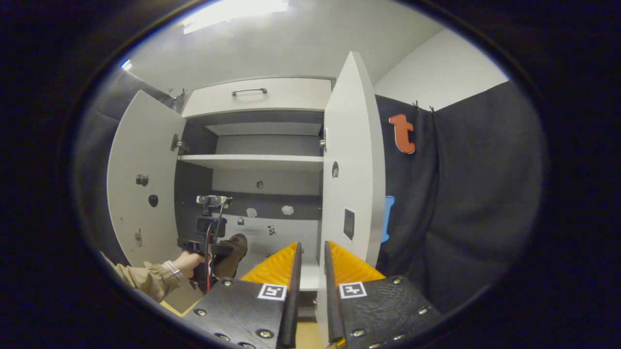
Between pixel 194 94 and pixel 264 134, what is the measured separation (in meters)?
0.374

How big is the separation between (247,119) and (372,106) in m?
0.439

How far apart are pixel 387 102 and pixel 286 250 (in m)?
1.003

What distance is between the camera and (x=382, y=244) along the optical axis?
694 millimetres

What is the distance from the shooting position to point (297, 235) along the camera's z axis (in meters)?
0.636

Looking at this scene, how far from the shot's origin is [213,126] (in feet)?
1.705

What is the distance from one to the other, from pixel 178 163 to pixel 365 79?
0.567m

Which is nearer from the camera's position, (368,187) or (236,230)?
(368,187)

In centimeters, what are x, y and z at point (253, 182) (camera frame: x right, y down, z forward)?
(-25.2, 1.8, 65.1)

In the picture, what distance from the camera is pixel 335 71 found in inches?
58.31

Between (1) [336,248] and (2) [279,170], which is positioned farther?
(2) [279,170]

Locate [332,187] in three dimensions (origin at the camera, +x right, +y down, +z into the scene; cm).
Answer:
(3.9, 2.0, 29.1)

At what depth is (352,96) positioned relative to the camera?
177mm

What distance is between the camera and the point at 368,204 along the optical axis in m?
0.139

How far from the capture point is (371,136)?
0.450 ft

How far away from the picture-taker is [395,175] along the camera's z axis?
706 mm

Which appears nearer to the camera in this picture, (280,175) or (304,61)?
(280,175)
